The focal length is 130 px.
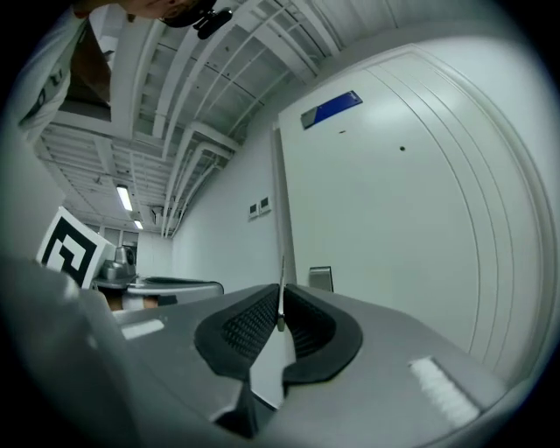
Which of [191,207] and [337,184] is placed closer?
[337,184]

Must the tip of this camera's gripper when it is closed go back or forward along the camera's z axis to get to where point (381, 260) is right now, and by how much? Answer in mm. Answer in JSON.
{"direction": "forward", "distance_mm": 187}

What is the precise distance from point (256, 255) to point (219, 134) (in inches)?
42.48

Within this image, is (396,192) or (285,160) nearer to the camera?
(396,192)

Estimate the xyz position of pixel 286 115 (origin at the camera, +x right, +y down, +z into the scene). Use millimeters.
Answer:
(25, -591, 627)

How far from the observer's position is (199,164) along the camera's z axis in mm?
1513

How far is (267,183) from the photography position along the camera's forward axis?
75.2 centimetres

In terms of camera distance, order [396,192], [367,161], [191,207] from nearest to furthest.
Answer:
1. [396,192]
2. [367,161]
3. [191,207]

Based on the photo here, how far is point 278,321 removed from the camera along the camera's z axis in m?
0.09

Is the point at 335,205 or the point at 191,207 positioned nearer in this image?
the point at 335,205

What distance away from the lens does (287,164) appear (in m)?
0.55

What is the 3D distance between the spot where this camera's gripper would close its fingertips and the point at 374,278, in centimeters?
33.1

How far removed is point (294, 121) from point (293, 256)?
2.180ft

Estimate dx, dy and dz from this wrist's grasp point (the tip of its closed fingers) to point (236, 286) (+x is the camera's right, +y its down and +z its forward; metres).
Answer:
(-0.300, 0.391, 0.710)

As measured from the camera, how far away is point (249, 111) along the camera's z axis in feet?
3.49

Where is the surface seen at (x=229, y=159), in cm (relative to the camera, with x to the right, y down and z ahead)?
(-55.1, -64.7, 126.5)

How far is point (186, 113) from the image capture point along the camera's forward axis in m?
0.89

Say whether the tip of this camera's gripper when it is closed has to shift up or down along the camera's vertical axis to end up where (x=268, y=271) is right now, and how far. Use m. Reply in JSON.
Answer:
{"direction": "down", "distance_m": 0.203}

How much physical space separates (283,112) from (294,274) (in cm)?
86.8

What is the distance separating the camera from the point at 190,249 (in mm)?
1803

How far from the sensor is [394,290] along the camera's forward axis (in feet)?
0.84

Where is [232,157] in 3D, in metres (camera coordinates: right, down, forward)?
(-0.510, -0.659, 1.233)

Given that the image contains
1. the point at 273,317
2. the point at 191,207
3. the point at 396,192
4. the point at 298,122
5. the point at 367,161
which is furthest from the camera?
the point at 191,207

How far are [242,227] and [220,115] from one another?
1.13 meters

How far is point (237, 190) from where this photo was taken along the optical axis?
999 mm

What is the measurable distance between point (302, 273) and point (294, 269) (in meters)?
0.11

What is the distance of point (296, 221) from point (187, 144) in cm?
128.7
